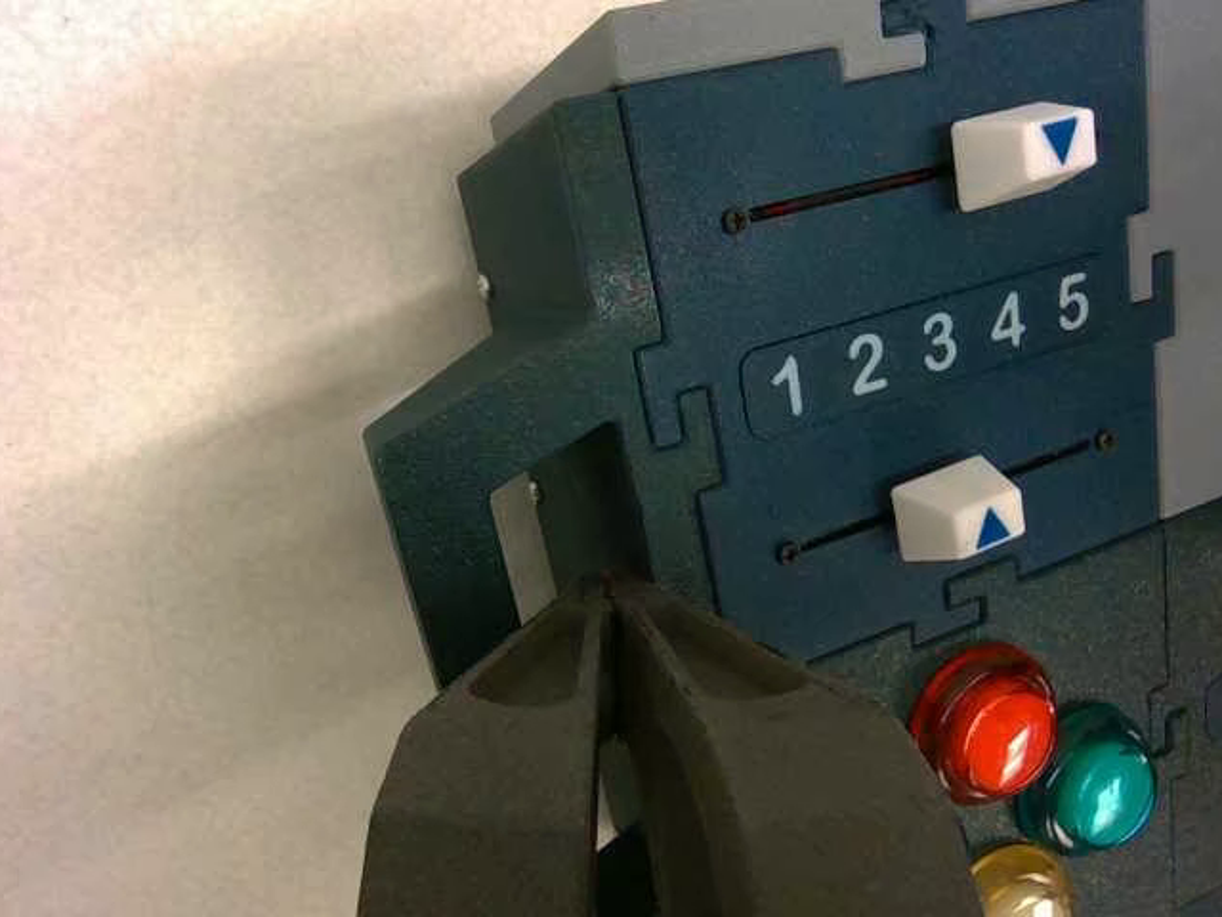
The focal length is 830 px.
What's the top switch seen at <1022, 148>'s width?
1.4cm.

